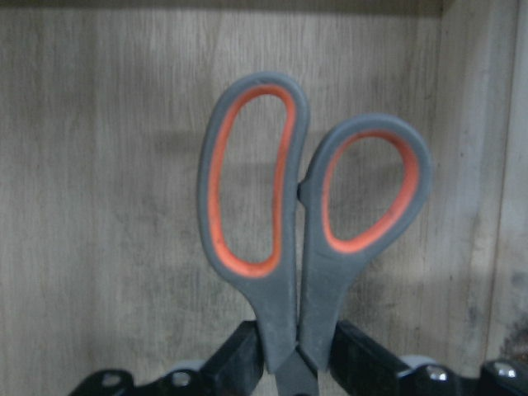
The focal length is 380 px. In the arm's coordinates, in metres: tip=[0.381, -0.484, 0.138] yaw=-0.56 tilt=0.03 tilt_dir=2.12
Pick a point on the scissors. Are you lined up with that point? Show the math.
Scissors: at (276, 298)
Going straight down, the gripper lands at: (294, 337)
Offset right in the image ≈ -0.006 m
Offset up in the image ≈ 0.027 m
Image right, in the arm's axes = (cos(yaw), sin(yaw)) = (cos(-0.56), sin(-0.56)) = (0.847, -0.531)
Image up, in the arm's axes = (-sin(yaw), cos(yaw)) = (0.531, 0.847)
Move = offset right · image right + offset up · image up = -0.006 · (0.847, -0.531) + 0.027 · (0.531, 0.847) = (0.009, 0.026) m
New position = tip + move = (0.381, -0.484) + (0.009, 0.026) = (0.390, -0.458) m
Length of the move = √(0.009² + 0.026²) = 0.028 m
Lined up (within 0.02 m)? 0.028 ≥ 0.02, so no
